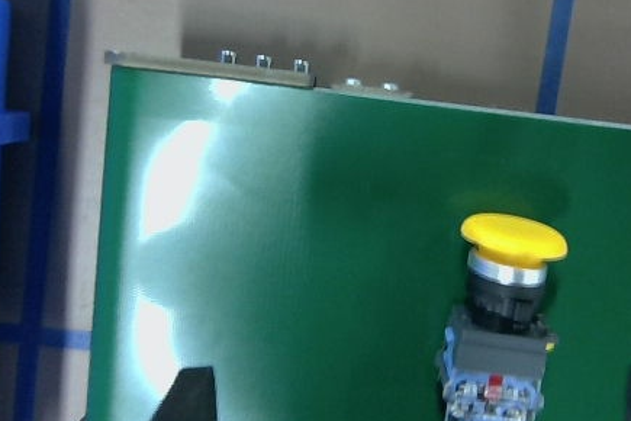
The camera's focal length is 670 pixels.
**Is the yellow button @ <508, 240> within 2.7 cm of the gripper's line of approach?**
no

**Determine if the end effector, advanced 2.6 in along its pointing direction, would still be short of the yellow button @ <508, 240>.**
yes

